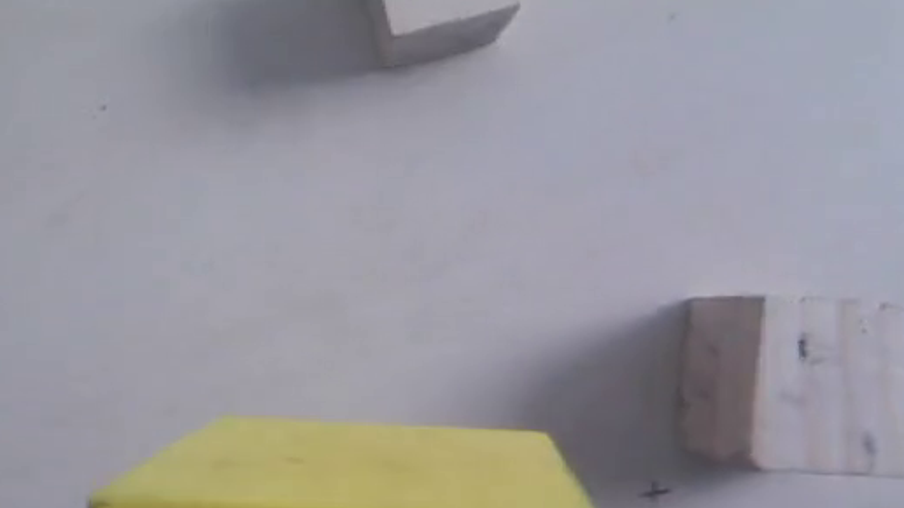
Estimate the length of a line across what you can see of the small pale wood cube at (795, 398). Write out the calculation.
Physical span ≈ 5.0 cm
Edge pixels: (792, 469), (801, 298)
Apparent span = √((801 − 792)² + (469 − 298)²) = 171 px
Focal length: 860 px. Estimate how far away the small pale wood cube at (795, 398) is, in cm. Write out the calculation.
Distance = focal length × physical span / apparent span = 860 × 5.0 / 171 = 25.1 cm
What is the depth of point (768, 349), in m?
0.250
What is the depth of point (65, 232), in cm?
28.6
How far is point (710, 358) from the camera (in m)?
0.277
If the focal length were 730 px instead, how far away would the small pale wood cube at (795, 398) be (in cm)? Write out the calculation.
Distance = focal length × physical span / apparent span = 730 × 5.0 / 171 = 21.3 cm
